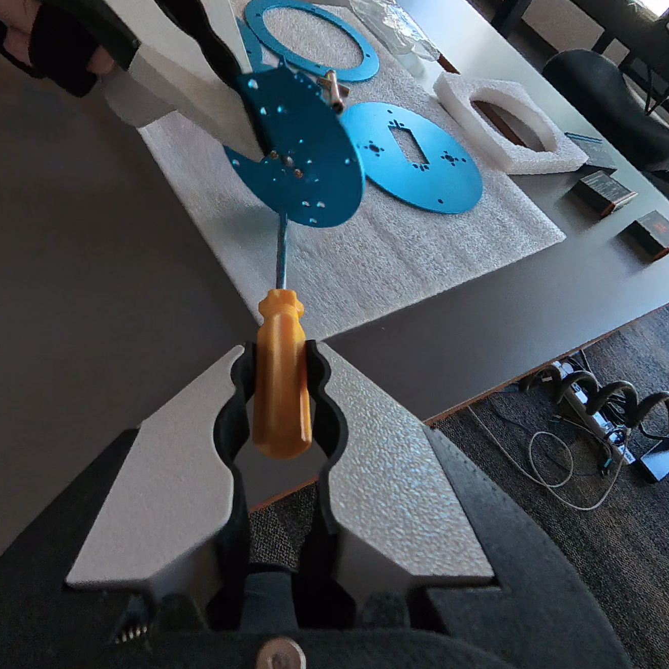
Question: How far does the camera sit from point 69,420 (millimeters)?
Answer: 140 millimeters

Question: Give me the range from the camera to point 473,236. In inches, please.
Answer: 12.2 inches

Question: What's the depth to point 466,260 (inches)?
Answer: 11.4 inches

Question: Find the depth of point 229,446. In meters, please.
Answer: 0.096 meters

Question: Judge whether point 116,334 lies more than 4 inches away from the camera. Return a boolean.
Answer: True

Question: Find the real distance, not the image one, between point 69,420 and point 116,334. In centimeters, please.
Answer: 4.2 centimeters

